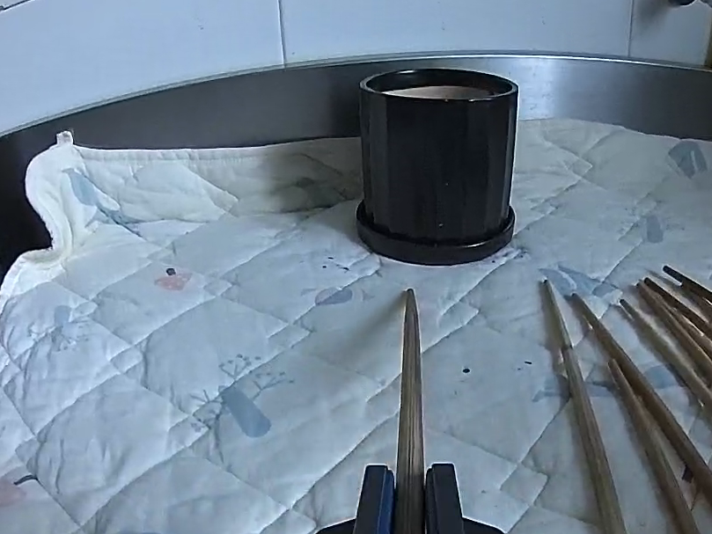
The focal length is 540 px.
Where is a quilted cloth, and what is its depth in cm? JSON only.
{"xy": [166, 398], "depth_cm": 25.1}
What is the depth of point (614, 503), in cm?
19.6
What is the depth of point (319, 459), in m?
0.22
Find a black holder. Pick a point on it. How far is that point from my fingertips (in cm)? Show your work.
Where the fingertips would meet: pixel (413, 480), depth ≈ 13.1 cm
Black holder: pixel (438, 165), depth ≈ 31.4 cm
Forward = object depth − fingertip depth = 31.4 − 13.1 = 18.3 cm
Right of the fingertips ≈ 1.5 cm
Down from the fingertips ≈ -13.9 cm
Distance = √(forward² + right² + down²) = √(18.3² + 1.5² + (-13.9)²) = 23.0 cm
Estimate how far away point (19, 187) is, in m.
0.34
